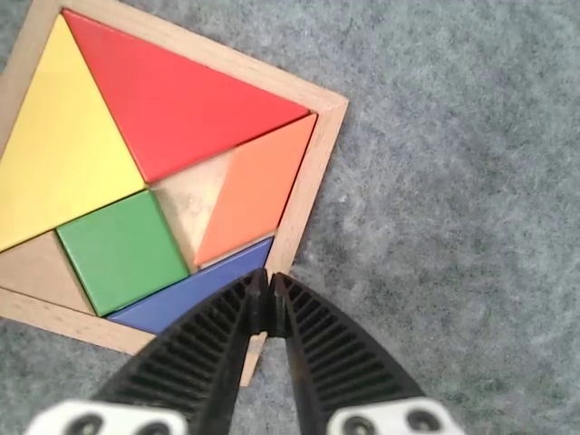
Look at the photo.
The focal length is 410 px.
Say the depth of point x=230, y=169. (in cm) 15.8 centimetres
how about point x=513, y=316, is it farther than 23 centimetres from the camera no
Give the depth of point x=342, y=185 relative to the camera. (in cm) 17.2 centimetres
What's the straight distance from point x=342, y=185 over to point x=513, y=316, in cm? 9.8 centimetres
